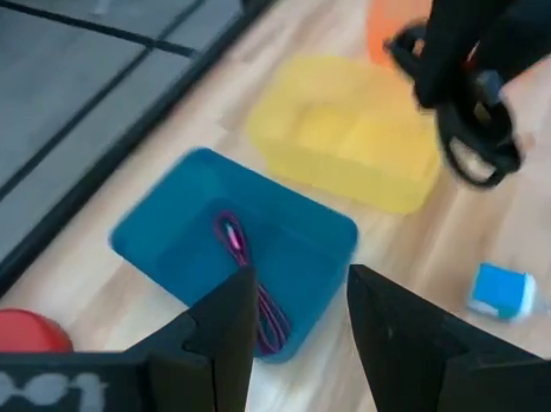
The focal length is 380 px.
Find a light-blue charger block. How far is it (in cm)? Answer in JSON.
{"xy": [503, 293], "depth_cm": 28.1}
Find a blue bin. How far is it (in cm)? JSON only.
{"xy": [300, 235], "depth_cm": 36.6}
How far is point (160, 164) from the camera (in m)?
0.46
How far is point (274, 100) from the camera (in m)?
0.40
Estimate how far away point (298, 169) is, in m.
0.39
